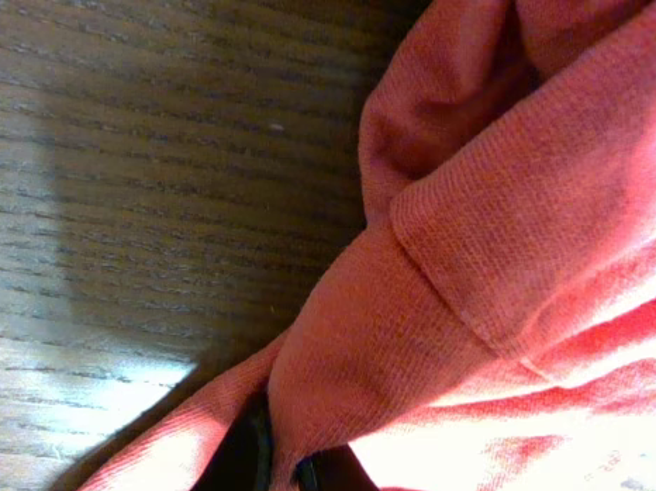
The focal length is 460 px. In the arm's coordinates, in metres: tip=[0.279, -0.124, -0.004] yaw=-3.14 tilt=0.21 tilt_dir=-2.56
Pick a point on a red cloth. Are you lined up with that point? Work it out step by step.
Red cloth: pixel (500, 342)
Going straight down, the gripper lands at: (273, 392)
Gap right in the picture: about 0.040 m
Gap up in the picture: about 0.020 m
Picture right, in the arm's axes = (cos(yaw), sin(yaw)) = (cos(-3.14), sin(-3.14)) = (-1.000, -0.002)
Picture up, in the arm's axes = (-sin(yaw), cos(yaw)) = (0.002, -1.000)
Move = gap right * picture right + gap up * picture up = 0.040 * (-1.000, -0.002) + 0.020 * (0.002, -1.000) = (-0.040, -0.020) m
Goal = tip + move = (0.279, -0.124) + (-0.040, -0.020) = (0.239, -0.144) m
Length of the move = sqrt((-0.040)^2 + (-0.020)^2) = 0.045 m
Lined up (within 0.02 m)? 0.045 >= 0.02, so no
